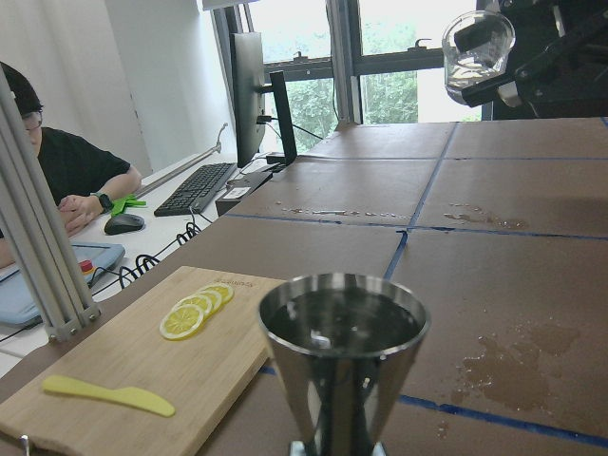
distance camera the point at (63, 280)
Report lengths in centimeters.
roughly 57.8 centimeters
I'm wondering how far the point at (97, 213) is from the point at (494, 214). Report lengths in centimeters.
roughly 106.4 centimeters
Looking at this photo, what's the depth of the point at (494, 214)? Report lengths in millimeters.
roughly 789 millimeters
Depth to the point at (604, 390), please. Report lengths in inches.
roughly 16.4 inches
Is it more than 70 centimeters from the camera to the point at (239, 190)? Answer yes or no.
yes
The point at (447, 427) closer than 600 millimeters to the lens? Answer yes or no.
yes
